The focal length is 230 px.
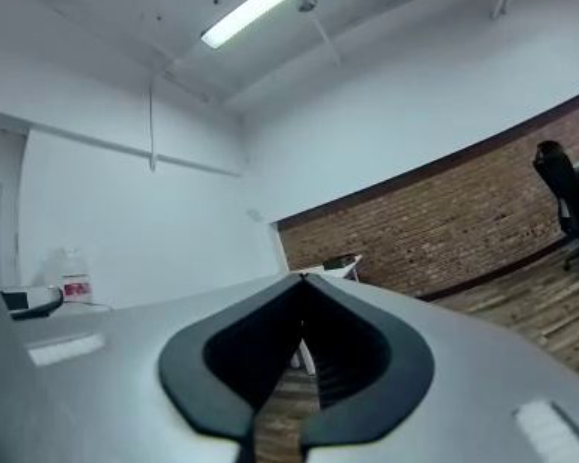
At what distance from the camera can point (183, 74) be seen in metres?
1.91

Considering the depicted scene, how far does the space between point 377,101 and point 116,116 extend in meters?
2.37

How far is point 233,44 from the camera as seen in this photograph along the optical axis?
5.652 ft

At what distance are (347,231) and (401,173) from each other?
816 millimetres

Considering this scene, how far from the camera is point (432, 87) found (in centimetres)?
162.8

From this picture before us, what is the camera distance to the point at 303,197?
243.8 cm

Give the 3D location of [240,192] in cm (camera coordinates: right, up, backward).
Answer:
(-57.0, 43.7, -260.5)

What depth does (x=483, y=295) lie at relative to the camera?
1.59 metres

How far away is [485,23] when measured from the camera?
3.867 feet

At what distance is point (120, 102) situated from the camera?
1414 millimetres

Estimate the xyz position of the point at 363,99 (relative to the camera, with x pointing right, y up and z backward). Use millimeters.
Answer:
(762, 1325, -1974)

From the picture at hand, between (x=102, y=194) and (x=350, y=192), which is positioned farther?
(x=350, y=192)

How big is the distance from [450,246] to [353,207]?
1.03 m

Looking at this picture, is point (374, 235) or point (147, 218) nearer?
point (147, 218)

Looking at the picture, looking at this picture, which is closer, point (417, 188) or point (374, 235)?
point (417, 188)

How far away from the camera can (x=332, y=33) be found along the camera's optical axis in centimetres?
169.1

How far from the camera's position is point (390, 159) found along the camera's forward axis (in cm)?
195.6

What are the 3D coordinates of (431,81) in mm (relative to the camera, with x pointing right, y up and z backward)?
(1388, 1384, -1623)

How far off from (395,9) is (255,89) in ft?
5.86

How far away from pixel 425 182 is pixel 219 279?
211.7 centimetres

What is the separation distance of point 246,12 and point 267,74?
1.02m
